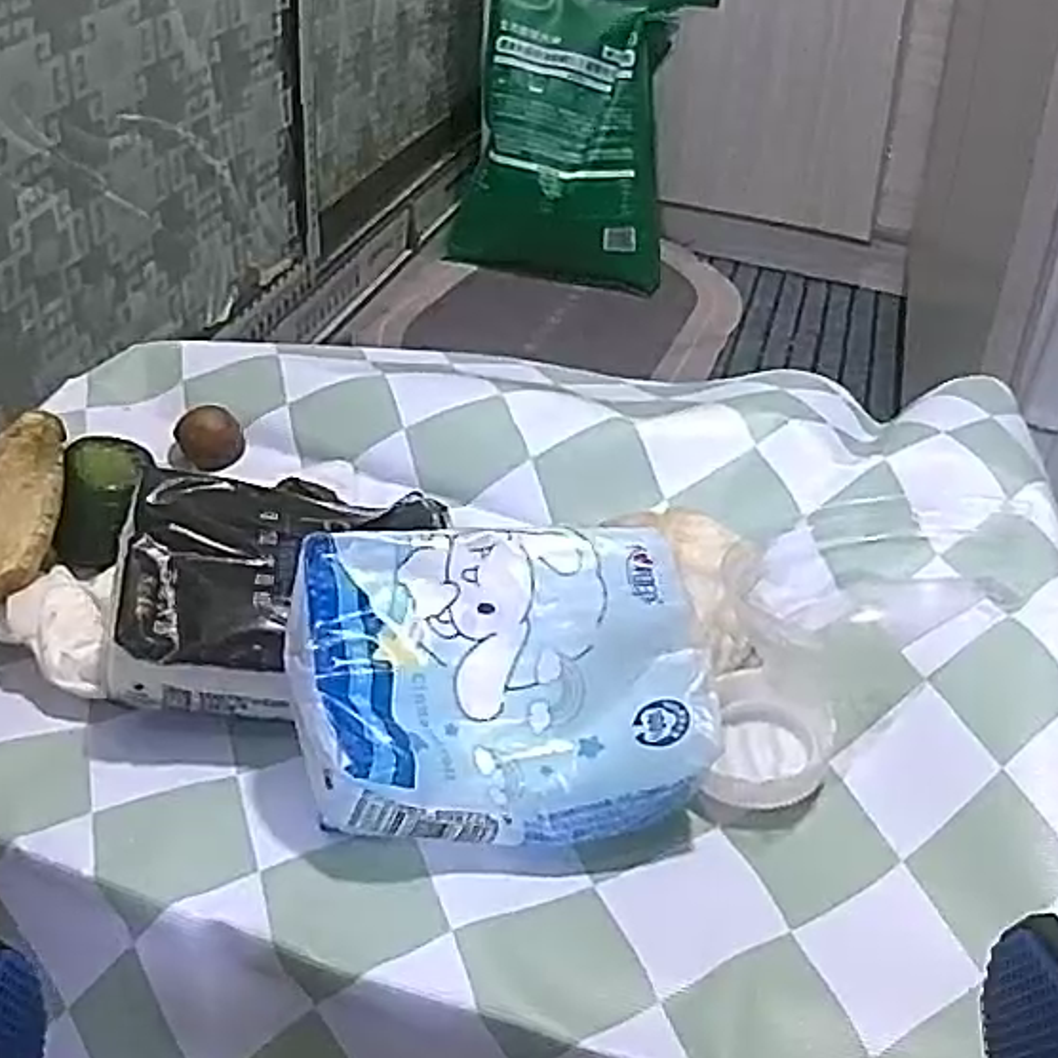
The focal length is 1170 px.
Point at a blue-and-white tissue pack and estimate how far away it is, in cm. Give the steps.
Pixel: (474, 682)
Opposite edges: (292, 686), (712, 686)
Span in pixels = 712 − 292 = 420 px
True span ≈ 7.9 cm
Distance from the camera = focal length × true span / span in pixels = 1170 × 7.9 / 420 = 22.0 cm
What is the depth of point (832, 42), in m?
1.269
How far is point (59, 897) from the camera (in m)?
0.198
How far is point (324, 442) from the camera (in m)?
0.315
